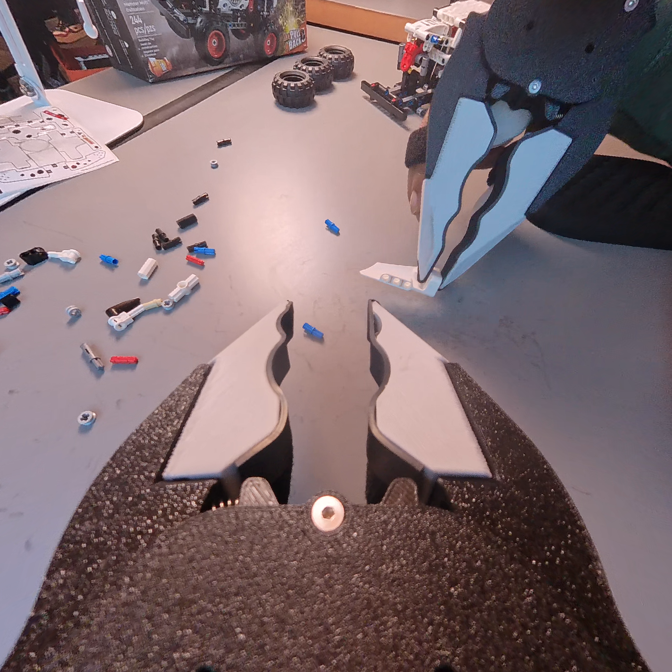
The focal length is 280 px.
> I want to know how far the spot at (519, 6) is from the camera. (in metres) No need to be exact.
approx. 0.13 m
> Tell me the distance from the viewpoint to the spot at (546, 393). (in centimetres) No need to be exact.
approx. 19 cm
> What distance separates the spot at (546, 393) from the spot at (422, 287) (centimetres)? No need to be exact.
approx. 11 cm
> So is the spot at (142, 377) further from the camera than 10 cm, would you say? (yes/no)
yes
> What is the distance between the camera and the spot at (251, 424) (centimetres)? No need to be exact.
approx. 7 cm
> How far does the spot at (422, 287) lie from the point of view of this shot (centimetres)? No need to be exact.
approx. 20 cm
